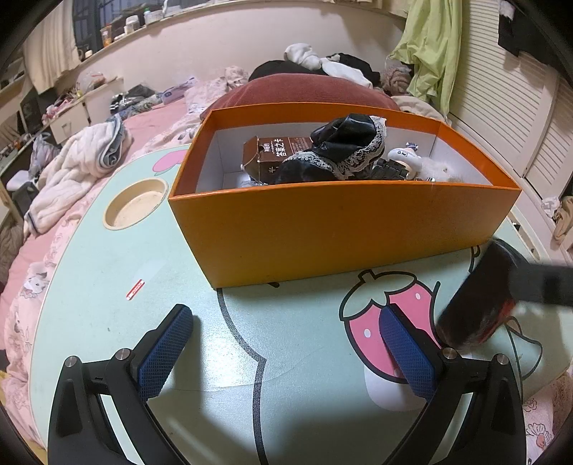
camera distance difference the surface at (x=411, y=277) vs the surface at (x=250, y=395) ... 43 mm
depth to the surface at (x=266, y=320) ... 116 mm
Euclidean the surface at (x=246, y=331)–the surface at (x=257, y=375) ... 25 mm
shallower of the surface at (x=246, y=331) and the surface at (x=233, y=209) ... the surface at (x=233, y=209)
the surface at (x=257, y=375) distance from lens ... 97 mm
